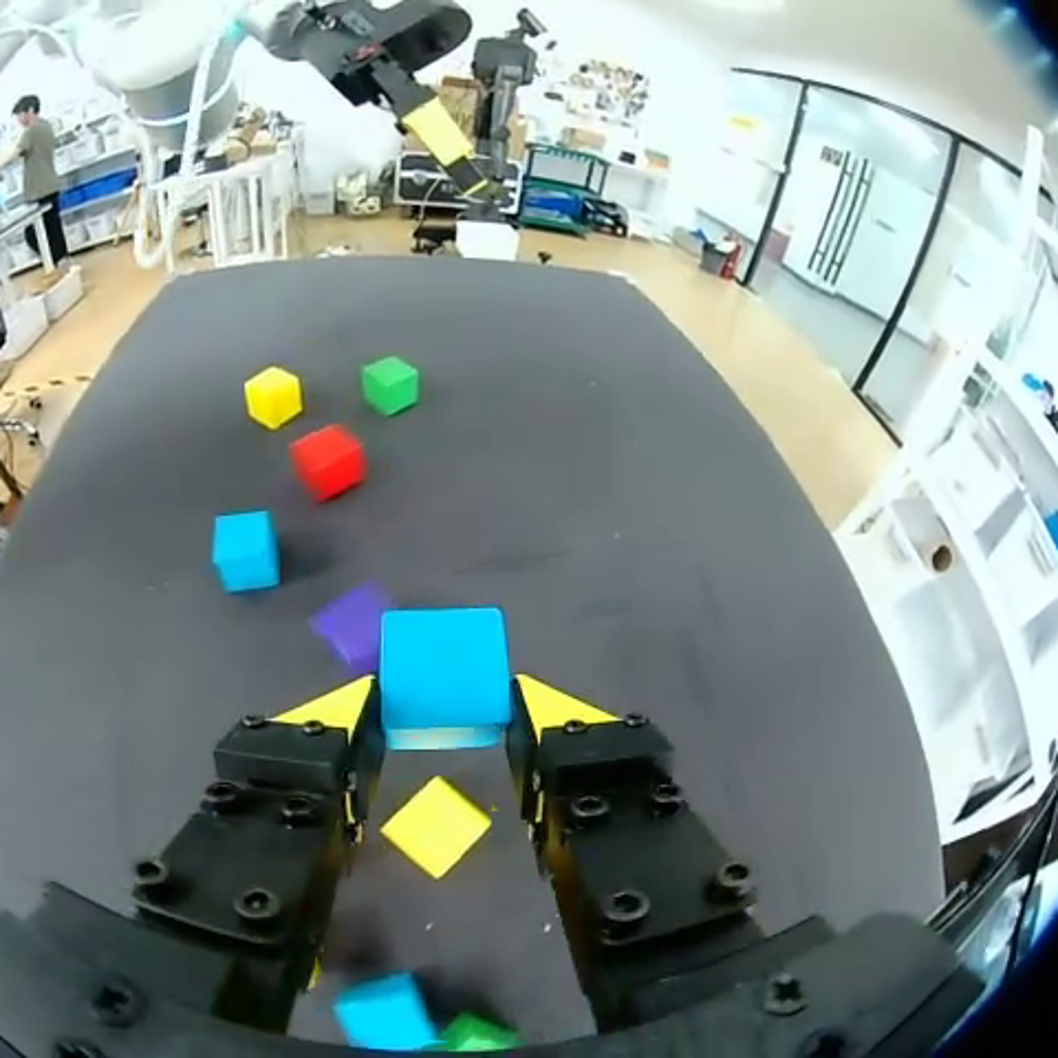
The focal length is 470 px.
Suppose a person claims the yellow cube seen at (274, 391) is farther from the lens than the purple cube seen at (351, 622). Is that person wrong or right?

right

Going by the picture, should the blue cube seen at (243, 538) be shifted right or left to make it less off-centre?

right

Would the centre of the photo get closer to the red cube seen at (327, 457) if the red cube seen at (327, 457) were nudged slightly rightward?

yes

